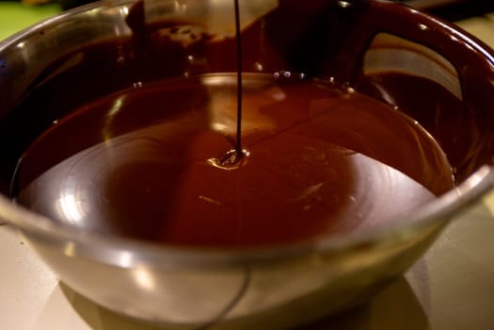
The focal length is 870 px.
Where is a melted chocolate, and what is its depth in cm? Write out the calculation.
Location: (247, 198)
Edge pixels: (21, 168), (446, 160)
Apparent size = sqrt((446 - 21)**2 + (168 - 160)**2) = 425 px
Real size ~ 22.0 cm
Depth = focal length * real size / apparent size = 870 * 22.0 / 425 = 45.0 cm
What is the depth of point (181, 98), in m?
0.514
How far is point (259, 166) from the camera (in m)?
0.446
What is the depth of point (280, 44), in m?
0.526
